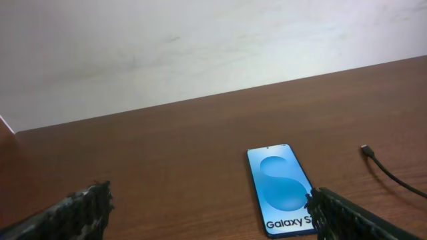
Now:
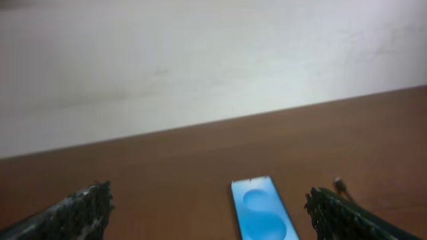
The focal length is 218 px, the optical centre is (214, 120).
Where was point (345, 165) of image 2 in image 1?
[371, 132]
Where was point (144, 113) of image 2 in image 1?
[155, 84]
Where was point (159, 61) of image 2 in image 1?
[168, 27]
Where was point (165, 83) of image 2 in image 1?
[175, 52]
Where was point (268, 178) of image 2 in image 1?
[286, 145]
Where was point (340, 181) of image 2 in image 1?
[367, 147]
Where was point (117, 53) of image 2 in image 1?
[125, 19]
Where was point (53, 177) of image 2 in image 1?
[68, 147]
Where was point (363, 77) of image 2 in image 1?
[393, 40]
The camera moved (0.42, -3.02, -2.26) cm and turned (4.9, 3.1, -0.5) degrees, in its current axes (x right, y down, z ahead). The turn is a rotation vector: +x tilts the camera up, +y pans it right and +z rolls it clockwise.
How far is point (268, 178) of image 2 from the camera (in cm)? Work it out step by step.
Same point in image 1: (286, 145)
Lens distortion: small
Without the rotation = (286, 145) rotated by (-4.9, -3.1, 0.5) degrees = (274, 164)
Shift in y = 164 − 178 = -14 px
Pixels from centre = 164 − 120 = 44 px
Depth = (focal length × move down − pixels from centre × move ahead) / shift = (218 × (-3.02) − 44 × (-2.26)) / (-14) = (-658.36 − (-99.44)) / (-14) = -558.92 / (-14) = 39.9 cm
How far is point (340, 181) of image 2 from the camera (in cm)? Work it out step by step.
Same point in image 1: (367, 147)
Lens distortion: small
Without the rotation = (367, 147) rotated by (-4.9, -3.1, 0.5) degrees = (352, 166)
Shift in y = 166 − 181 = -15 px
Pixels from centre = 166 − 120 = 46 px
Depth = (focal length × move down − pixels from centre × move ahead) / shift = (218 × (-3.02) − 46 × (-2.26)) / (-15) = (-658.36 − (-103.96)) / (-15) = -554.4 / (-15) = 37.0 cm
